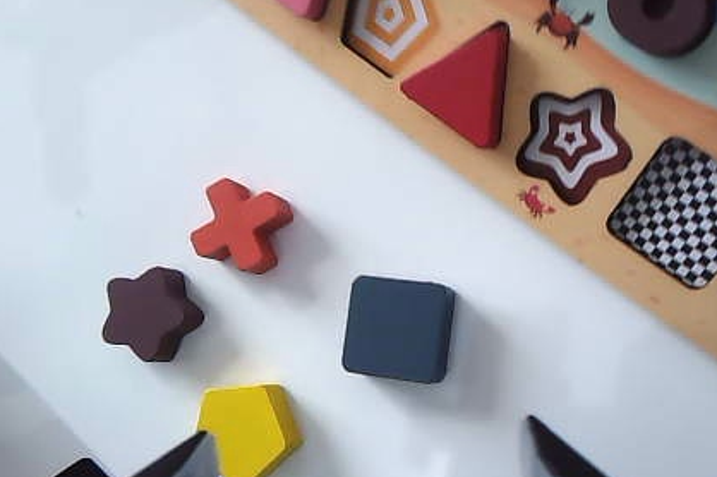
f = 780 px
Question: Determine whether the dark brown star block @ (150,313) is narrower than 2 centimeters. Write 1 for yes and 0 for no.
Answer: 0

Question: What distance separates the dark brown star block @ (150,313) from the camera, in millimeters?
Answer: About 281 millimeters

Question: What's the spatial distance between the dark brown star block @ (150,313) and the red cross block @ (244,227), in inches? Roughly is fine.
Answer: About 2 inches

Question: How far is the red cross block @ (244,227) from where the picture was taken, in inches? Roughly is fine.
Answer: About 11 inches

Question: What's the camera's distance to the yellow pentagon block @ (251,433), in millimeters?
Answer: About 267 millimeters

